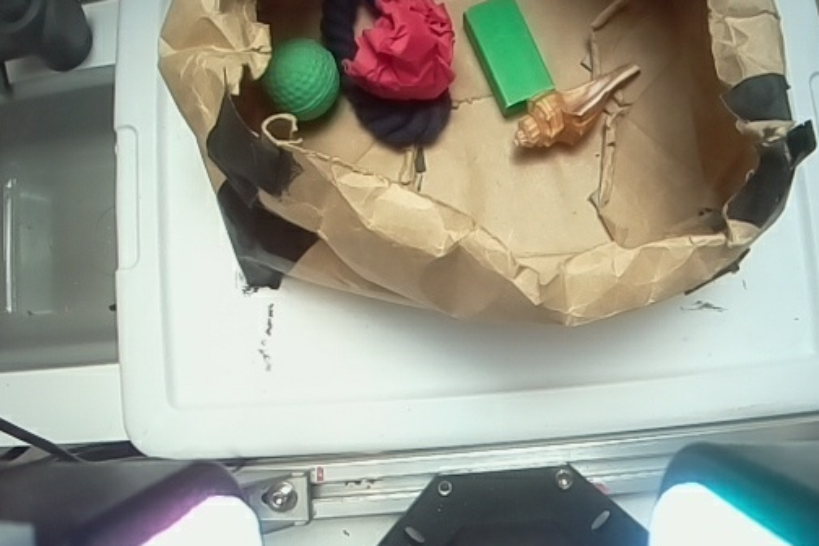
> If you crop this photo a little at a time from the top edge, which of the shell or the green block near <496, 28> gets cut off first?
the green block
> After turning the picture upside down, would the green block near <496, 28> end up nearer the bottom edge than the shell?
yes
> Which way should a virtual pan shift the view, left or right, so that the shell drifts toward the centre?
right
